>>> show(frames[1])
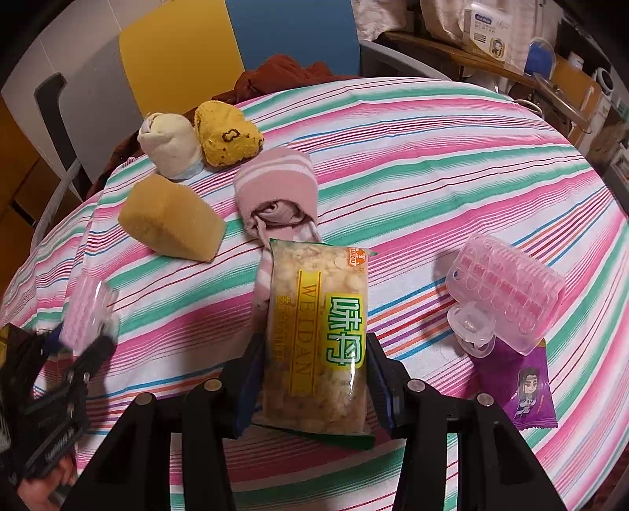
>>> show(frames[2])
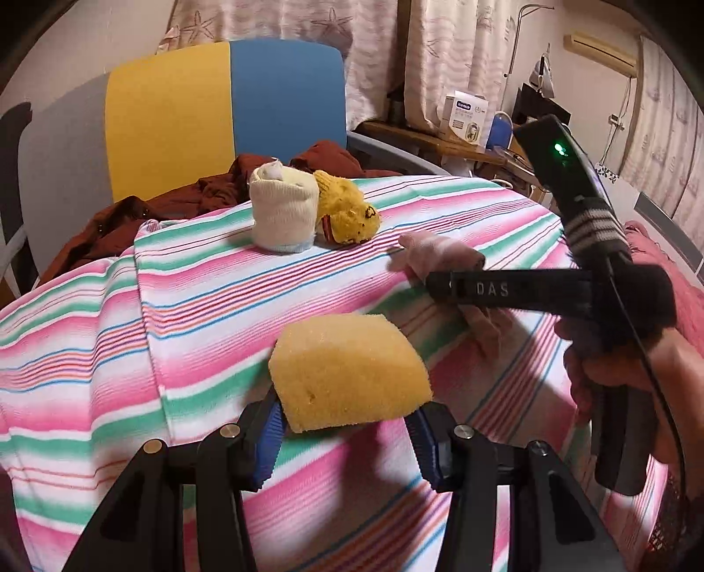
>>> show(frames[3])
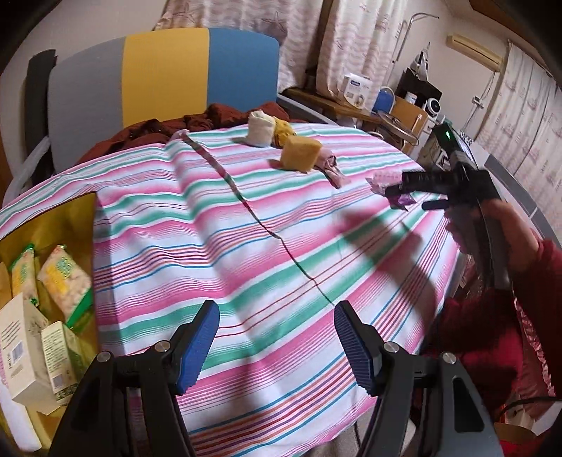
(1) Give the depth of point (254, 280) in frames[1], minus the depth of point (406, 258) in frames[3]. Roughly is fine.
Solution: -13 centimeters.
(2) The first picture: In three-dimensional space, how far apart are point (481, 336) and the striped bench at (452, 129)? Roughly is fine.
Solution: Around 23 centimeters.
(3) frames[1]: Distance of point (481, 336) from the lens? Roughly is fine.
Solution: Around 9 centimeters.
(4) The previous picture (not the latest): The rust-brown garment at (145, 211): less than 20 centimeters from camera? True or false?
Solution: False.
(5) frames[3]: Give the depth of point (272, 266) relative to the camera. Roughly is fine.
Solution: Around 22 centimeters.
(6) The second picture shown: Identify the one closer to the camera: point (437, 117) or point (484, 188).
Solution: Point (484, 188).
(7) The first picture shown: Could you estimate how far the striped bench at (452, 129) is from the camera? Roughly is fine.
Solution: Around 20 centimeters.
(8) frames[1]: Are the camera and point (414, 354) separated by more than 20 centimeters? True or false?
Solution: False.
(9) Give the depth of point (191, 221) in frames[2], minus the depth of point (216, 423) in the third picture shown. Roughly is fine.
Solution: 13 centimeters.
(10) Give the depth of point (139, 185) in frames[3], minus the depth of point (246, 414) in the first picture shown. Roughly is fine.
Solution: 19 centimeters.
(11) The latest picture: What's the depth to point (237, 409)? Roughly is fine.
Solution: Around 13 centimeters.
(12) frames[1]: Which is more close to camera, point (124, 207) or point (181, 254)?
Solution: Point (124, 207).
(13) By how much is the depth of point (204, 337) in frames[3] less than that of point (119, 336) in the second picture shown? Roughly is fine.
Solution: 5 centimeters.
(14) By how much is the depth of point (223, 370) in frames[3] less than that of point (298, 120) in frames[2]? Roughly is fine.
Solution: 52 centimeters.
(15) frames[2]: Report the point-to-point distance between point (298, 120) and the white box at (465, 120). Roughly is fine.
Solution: Around 60 centimeters.
